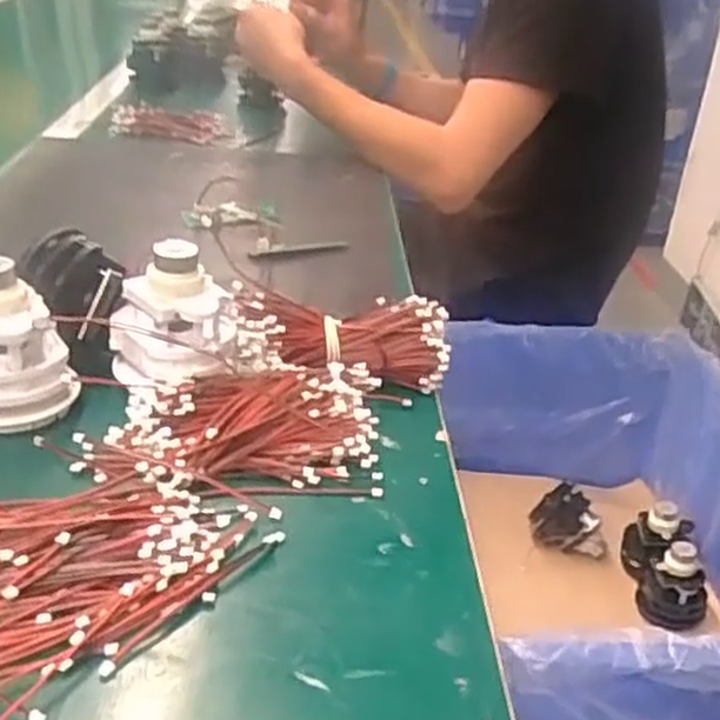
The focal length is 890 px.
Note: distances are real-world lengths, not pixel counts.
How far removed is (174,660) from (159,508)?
93 millimetres

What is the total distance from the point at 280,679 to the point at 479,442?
0.82 m

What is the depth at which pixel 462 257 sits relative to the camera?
123.2 centimetres

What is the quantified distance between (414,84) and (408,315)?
1042 millimetres

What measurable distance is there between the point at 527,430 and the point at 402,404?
24.91 inches

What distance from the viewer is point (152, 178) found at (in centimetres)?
98.7

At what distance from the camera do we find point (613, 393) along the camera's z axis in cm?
111.0

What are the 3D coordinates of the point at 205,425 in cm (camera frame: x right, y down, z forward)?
(-8.0, 3.4, 46.1)

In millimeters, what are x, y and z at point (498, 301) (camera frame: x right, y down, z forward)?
(195, -81, 1261)

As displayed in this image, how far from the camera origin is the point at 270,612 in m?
0.36

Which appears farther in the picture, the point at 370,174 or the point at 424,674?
the point at 370,174

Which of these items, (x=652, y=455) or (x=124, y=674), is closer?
(x=124, y=674)

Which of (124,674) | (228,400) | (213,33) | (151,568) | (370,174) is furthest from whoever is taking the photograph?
(213,33)

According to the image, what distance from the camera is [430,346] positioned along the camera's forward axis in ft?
1.77

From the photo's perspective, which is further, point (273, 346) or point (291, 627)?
point (273, 346)

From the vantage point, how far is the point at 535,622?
0.97 m

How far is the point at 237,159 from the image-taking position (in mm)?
1023

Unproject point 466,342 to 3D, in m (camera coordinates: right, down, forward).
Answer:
(0.129, -0.020, 1.082)

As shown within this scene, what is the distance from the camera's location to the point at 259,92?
132.5 cm

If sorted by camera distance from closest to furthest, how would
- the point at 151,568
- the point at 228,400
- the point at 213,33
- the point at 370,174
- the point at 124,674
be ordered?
the point at 124,674, the point at 151,568, the point at 228,400, the point at 370,174, the point at 213,33

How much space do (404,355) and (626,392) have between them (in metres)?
0.64

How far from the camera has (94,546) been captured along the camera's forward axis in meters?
0.38

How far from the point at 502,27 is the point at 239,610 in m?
0.88
